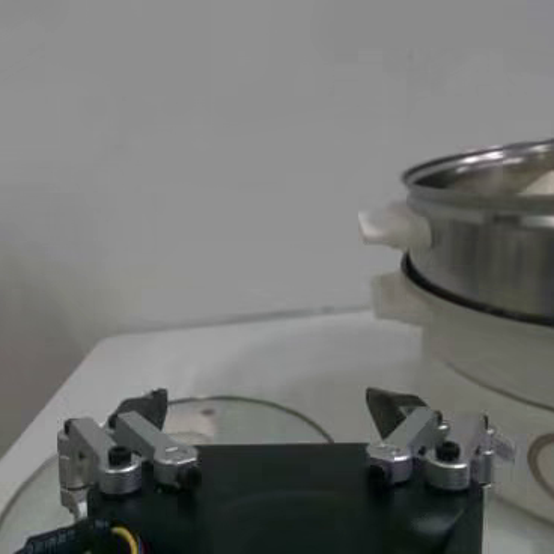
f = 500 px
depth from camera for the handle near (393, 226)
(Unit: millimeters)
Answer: It's roughly 338 millimeters from the lens.
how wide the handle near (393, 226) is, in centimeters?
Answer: Roughly 4.7 centimeters.
